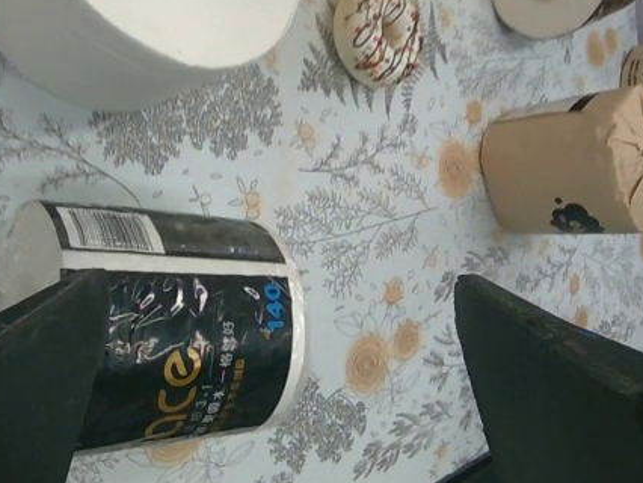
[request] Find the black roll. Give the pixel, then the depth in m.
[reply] (169,344), 0.211 metres
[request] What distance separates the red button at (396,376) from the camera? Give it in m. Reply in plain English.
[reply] I don't see the red button anywhere in the frame.
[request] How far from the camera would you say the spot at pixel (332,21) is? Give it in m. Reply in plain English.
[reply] The spot at pixel (332,21) lies at roughly 0.390 metres from the camera.
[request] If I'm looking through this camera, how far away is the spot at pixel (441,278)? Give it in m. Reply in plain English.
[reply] The camera is separated from the spot at pixel (441,278) by 0.466 metres.
